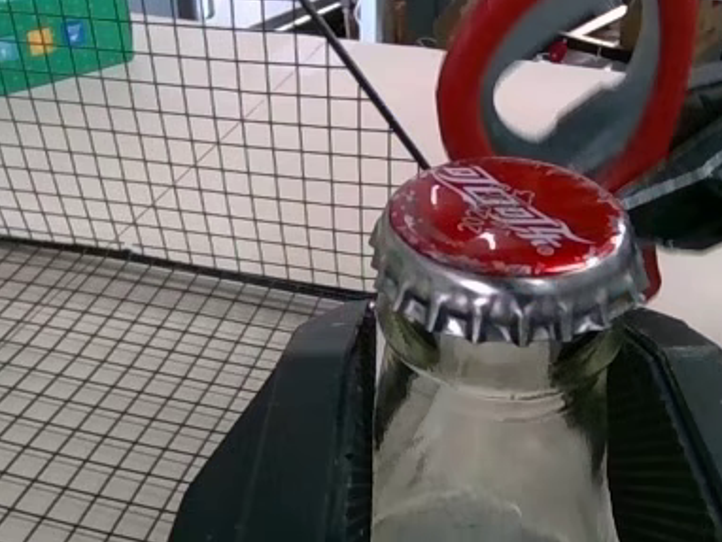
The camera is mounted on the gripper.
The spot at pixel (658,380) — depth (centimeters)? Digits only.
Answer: 7.3
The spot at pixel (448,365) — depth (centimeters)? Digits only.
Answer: 7.6
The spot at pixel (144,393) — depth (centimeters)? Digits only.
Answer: 29.9
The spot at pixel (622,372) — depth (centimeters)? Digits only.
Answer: 8.1
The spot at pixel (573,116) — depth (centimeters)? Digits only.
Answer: 11.6
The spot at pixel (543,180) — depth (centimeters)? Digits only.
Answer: 8.4
